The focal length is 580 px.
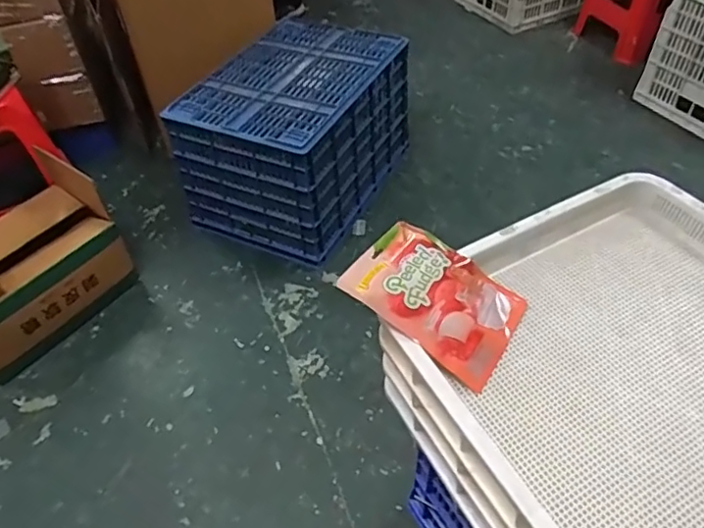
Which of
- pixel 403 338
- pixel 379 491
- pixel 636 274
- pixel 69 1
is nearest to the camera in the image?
pixel 403 338

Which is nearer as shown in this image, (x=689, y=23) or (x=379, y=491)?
(x=379, y=491)

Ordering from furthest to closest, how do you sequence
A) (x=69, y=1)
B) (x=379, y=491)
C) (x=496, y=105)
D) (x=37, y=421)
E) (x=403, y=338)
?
1. (x=496, y=105)
2. (x=69, y=1)
3. (x=37, y=421)
4. (x=379, y=491)
5. (x=403, y=338)

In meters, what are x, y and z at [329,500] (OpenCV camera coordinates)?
(-0.047, 0.502, 1.224)

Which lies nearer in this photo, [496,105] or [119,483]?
[119,483]

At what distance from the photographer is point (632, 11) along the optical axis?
2261 millimetres

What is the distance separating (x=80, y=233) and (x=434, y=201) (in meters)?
1.052

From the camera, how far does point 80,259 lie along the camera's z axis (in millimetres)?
1490

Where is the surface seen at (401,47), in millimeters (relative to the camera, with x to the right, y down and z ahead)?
(148, -645, 1716)

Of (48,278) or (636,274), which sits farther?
(48,278)

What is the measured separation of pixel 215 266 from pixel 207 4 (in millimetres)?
844

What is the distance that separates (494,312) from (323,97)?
977 millimetres

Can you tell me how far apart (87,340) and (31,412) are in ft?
0.724

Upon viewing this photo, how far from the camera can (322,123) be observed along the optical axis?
147.9 centimetres

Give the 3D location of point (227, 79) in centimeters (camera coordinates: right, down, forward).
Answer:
(-35.1, -52.0, 162.7)

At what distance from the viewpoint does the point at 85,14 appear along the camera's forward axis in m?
2.028

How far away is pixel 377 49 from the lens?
169.8 centimetres

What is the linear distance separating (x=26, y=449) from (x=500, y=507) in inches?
45.60

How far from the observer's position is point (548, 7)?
256.4 centimetres

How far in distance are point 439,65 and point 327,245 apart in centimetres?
120.6

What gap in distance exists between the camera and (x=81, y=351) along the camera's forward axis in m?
1.499

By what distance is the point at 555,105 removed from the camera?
2.186m

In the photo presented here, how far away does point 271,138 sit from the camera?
1431mm
